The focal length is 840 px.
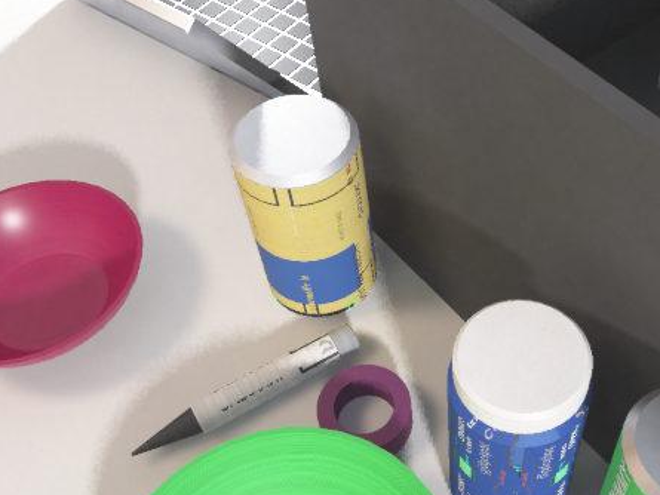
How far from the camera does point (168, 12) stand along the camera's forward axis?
416 millimetres

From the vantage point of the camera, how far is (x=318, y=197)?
418 millimetres

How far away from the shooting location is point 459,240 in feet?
1.429

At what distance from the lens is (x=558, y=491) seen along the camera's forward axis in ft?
1.217

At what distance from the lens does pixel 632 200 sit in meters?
0.290

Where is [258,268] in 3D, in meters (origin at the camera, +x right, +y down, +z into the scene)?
(-0.043, 0.013, 0.532)

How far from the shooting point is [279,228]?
1.436 ft

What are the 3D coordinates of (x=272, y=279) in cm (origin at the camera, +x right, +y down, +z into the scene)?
(-3.2, 1.8, 48.9)

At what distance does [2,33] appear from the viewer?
2.338 feet

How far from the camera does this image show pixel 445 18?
1.096ft

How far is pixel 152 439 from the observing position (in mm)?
455

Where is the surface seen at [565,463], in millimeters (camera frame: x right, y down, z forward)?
(100, 92, 348)
